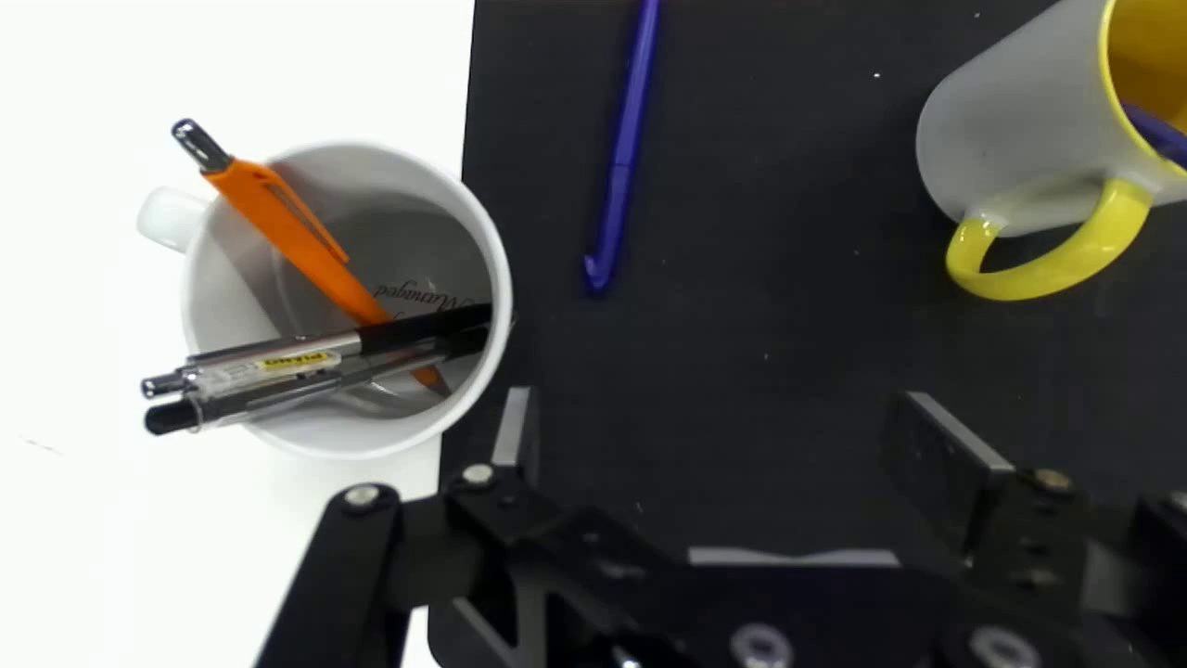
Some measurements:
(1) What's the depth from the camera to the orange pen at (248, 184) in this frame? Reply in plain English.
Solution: The orange pen at (248, 184) sits 16.1 cm from the camera.
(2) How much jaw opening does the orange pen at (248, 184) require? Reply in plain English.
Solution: The orange pen at (248, 184) is roughly 1.4 cm across.
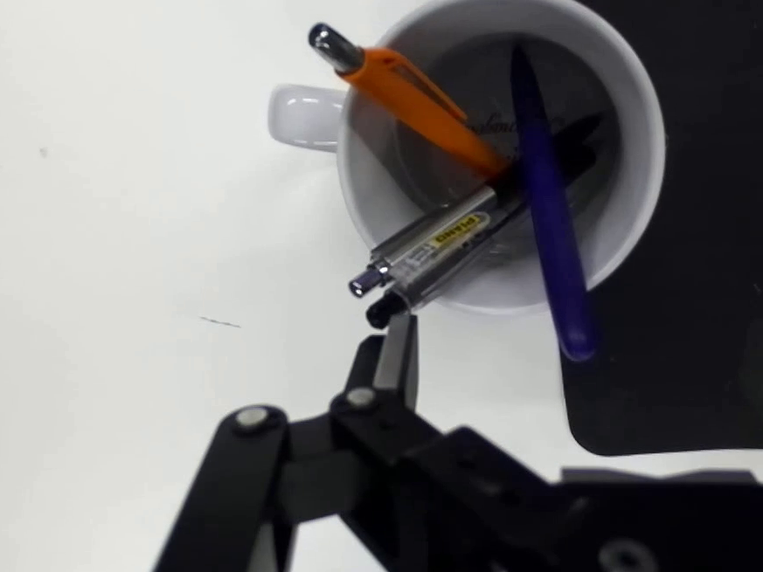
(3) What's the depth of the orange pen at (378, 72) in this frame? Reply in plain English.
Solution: The orange pen at (378, 72) sits 14.9 cm from the camera.
